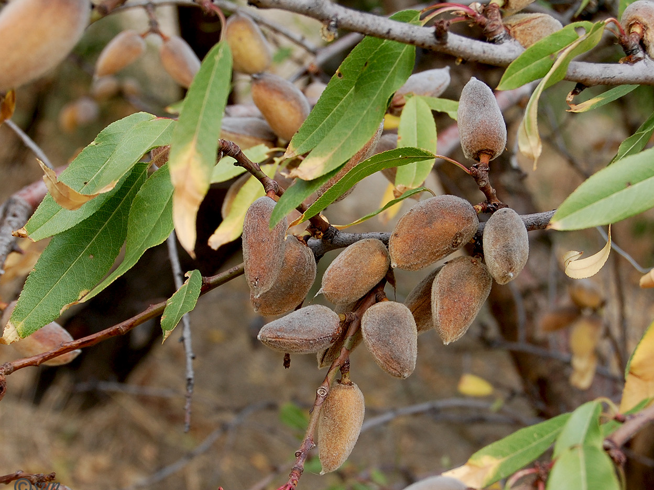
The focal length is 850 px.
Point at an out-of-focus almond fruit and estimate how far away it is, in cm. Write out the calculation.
Pixel: (262, 246)
Opposite edges: (259, 296), (263, 197)
Apparent size = sqrt((263 - 259)^2 + (296 - 197)^2) = 99 px
Physical size: about 3.7 cm
Depth = focal length * physical size / apparent size = 850 * 3.7 / 99 = 31.8 cm
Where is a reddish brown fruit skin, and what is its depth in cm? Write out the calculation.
Pixel: (339, 424)
Opposite edges: (328, 472), (349, 382)
Apparent size = sqrt((349 - 328)^2 + (472 - 382)^2) = 92 px
Physical size: about 3.5 cm
Depth = focal length * physical size / apparent size = 850 * 3.5 / 92 = 32.3 cm
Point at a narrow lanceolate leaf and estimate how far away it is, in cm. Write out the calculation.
Pixel: (199, 140)
Opposite edges: (181, 244), (218, 43)
Apparent size = sqrt((218 - 181)^2 + (244 - 43)^2) = 204 px
Physical size: about 6.4 cm
Depth = focal length * physical size / apparent size = 850 * 6.4 / 204 = 26.7 cm
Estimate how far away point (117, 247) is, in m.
0.353
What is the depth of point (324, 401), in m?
0.315
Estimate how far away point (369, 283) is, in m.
0.331
